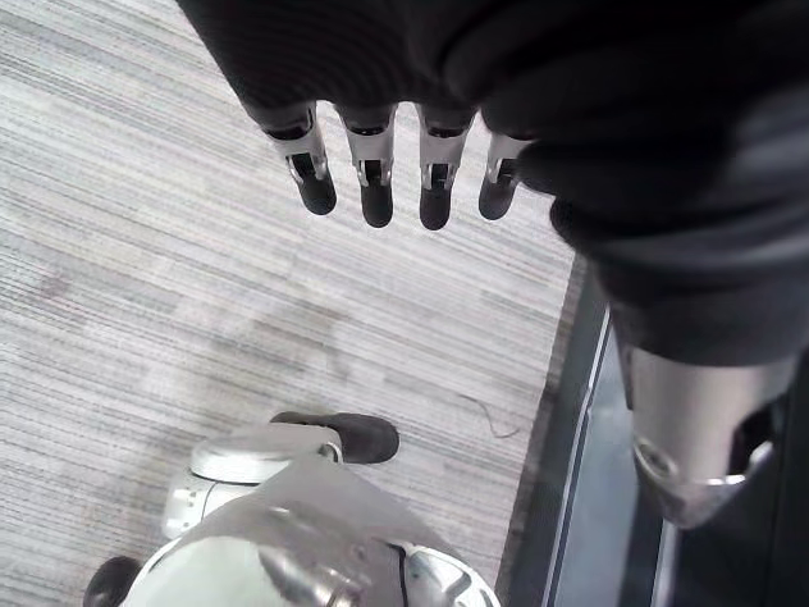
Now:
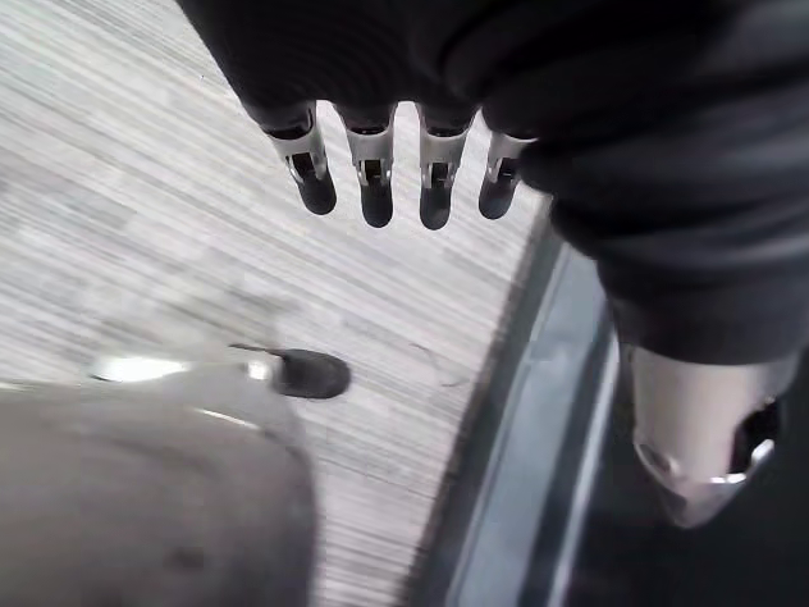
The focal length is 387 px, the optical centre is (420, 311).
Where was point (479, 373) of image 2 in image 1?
[534, 420]
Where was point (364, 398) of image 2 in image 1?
[416, 458]
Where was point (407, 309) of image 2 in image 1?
[451, 358]
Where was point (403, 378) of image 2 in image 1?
[454, 432]
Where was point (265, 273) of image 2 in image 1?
[307, 339]
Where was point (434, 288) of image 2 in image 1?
[477, 334]
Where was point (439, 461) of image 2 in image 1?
[502, 518]
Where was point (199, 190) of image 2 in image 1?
[239, 267]
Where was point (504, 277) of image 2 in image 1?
[550, 314]
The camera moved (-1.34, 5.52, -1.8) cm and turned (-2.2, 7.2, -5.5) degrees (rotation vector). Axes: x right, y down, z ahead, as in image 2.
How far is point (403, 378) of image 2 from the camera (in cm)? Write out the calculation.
In image 1: (454, 432)
Lens distortion: small
Without the rotation = (454, 432) rotated by (2.2, -7.2, 5.5) degrees = (394, 416)
Shift in y = 416 − 378 = 38 px
Pixels from centre = 416 − 311 = 105 px
Depth = (focal length × move down − pixels from centre × move ahead) ÷ shift = (387 × 5.52 − 105 × (-1.8)) ÷ 38 = (2136.24 − (-189)) ÷ 38 = 2325.24 ÷ 38 = 61.2 cm
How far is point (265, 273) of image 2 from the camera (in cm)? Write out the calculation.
In image 1: (307, 339)
Lens distortion: small
Without the rotation = (307, 339) rotated by (2.2, -7.2, 5.5) degrees = (251, 311)
Shift in y = 311 − 273 = 38 px
Pixels from centre = 311 − 311 = 0 px
Depth = (focal length × move down − pixels from centre × move ahead) ÷ shift = (387 × 5.52 − 0 × (-1.8)) ÷ 38 = (2136.24 − 0) ÷ 38 = 2136.24 ÷ 38 = 56.2 cm
